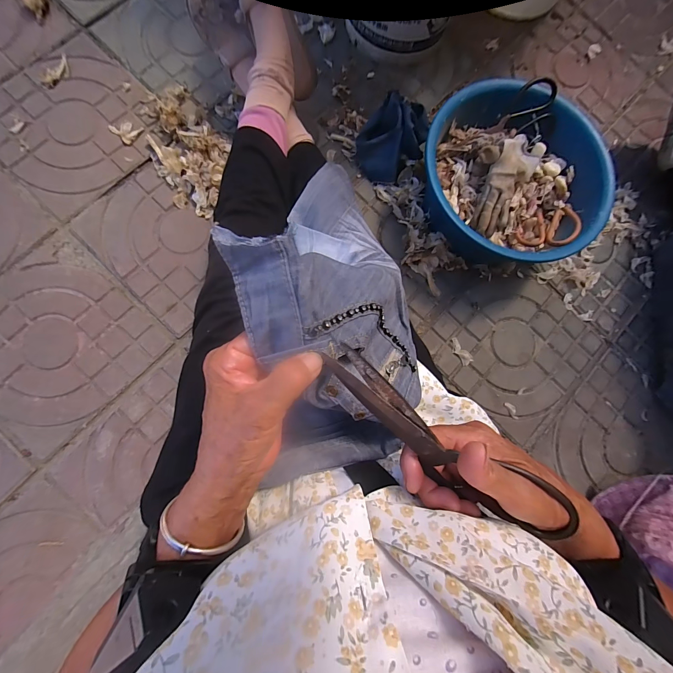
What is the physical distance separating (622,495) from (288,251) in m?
0.711

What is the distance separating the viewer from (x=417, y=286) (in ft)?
2.075

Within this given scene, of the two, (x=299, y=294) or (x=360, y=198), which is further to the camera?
(x=360, y=198)

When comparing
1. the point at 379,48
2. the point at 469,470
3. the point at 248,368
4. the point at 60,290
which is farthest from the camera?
the point at 379,48

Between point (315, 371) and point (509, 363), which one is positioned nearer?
point (315, 371)

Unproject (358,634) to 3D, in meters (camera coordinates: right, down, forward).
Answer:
(0.010, 0.136, 0.142)

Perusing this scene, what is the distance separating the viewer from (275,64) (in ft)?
1.556

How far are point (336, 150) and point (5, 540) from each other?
0.918m

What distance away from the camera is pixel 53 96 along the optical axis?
2.028 ft

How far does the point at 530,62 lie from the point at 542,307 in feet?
1.884

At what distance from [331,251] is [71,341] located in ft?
1.666

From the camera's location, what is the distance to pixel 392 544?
18.5 centimetres

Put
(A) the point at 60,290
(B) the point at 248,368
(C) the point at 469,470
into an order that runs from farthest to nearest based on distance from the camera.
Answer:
(A) the point at 60,290 > (B) the point at 248,368 > (C) the point at 469,470

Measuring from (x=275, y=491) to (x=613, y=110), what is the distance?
1.050 m

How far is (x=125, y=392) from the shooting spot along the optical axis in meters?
0.566

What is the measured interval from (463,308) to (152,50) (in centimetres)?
83.3

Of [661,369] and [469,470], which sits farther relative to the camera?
[661,369]

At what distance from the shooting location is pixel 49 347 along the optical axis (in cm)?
56.0

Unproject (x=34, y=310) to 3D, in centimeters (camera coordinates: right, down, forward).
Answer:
(-55.0, -4.7, 56.8)

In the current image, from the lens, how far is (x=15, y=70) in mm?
623

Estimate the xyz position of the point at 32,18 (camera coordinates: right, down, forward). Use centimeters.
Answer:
(-61.3, -64.1, 62.9)

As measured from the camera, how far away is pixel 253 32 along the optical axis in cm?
48.9

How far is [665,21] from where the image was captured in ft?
2.473
